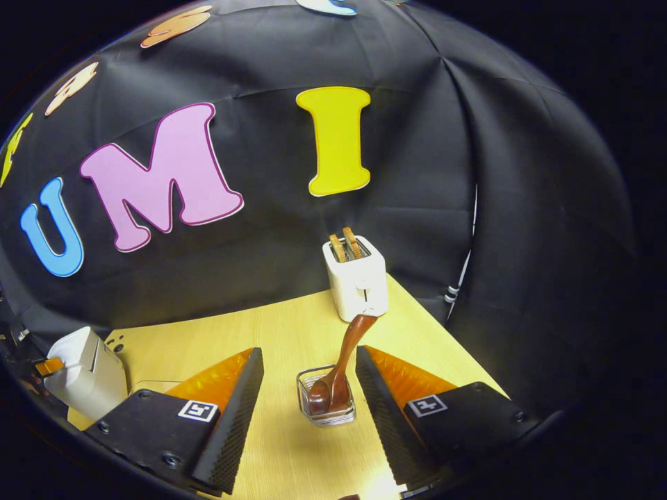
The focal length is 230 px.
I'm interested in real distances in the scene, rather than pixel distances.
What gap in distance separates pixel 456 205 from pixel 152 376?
3.257ft

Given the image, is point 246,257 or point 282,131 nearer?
point 282,131

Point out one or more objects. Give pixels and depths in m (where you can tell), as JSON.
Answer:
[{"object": "wooden table", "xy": [271, 333], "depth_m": 0.513}, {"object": "white toaster", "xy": [355, 278], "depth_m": 0.463}, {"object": "wire chopstick holder", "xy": [326, 403]}, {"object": "wooden spoon", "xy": [339, 375], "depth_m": 0.258}]

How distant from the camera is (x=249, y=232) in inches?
19.82

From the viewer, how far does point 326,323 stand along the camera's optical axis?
525mm

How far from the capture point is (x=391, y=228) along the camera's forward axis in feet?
2.11

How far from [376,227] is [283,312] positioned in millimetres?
385

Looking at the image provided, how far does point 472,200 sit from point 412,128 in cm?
27.7

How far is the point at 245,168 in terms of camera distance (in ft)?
1.37

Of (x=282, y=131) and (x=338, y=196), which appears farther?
(x=338, y=196)

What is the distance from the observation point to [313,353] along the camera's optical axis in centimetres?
43.5

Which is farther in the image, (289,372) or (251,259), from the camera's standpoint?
(251,259)

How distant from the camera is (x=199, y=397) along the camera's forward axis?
0.07 m

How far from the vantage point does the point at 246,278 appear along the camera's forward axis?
1.866 ft

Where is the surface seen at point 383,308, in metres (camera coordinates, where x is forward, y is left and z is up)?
(0.506, -0.123, -0.155)

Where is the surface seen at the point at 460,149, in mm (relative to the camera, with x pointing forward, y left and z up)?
(494, -368, 314)

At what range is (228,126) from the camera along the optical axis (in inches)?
13.92

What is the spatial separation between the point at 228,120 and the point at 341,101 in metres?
0.25
